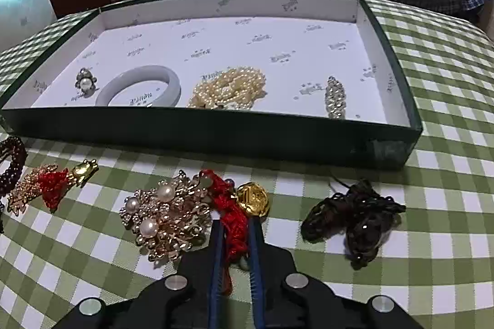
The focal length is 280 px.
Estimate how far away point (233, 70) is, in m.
0.202
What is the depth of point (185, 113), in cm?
13.9
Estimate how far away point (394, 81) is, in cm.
15.5
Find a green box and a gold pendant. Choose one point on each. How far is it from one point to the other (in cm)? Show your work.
Green box: at (198, 138), depth ≈ 15.4 cm
Gold pendant: at (253, 200), depth ≈ 13.6 cm
Gap in the image plane ≈ 4.3 cm
Depth gap = 15.4 − 13.6 = 1.8 cm
Straight-line distance = √(gap in the image plane² + depth gap²) = √(4.3² + 1.8²) = 4.7 cm
